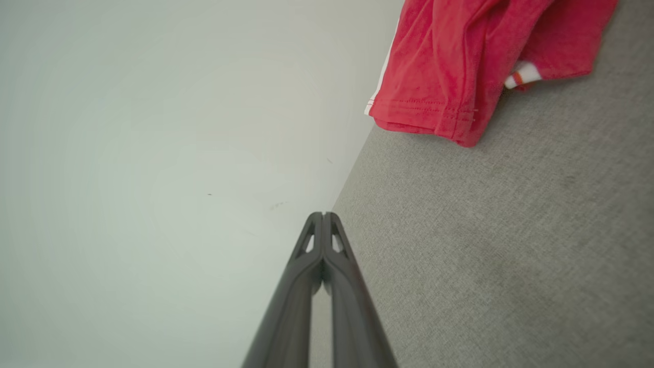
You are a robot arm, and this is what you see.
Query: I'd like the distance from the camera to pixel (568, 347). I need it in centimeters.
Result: About 10.8 cm from the camera.
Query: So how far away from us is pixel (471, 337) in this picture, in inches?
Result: 6.1 in or so.
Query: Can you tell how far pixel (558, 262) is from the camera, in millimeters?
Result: Depth: 121 mm.
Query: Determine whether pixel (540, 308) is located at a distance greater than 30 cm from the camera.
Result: No.
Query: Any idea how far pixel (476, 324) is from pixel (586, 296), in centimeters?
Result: I'd say 6.3 cm.
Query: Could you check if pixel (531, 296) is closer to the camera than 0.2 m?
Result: Yes.
